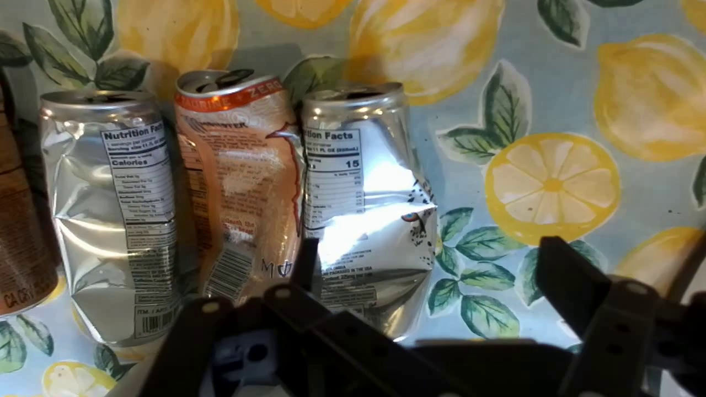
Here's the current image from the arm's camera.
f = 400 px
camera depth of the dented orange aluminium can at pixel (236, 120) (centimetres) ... 20.1
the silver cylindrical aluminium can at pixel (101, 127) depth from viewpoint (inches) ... 8.2
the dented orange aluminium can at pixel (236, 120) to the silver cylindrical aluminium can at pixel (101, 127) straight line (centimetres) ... 7.1
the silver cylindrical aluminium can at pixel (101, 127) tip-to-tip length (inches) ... 6.2
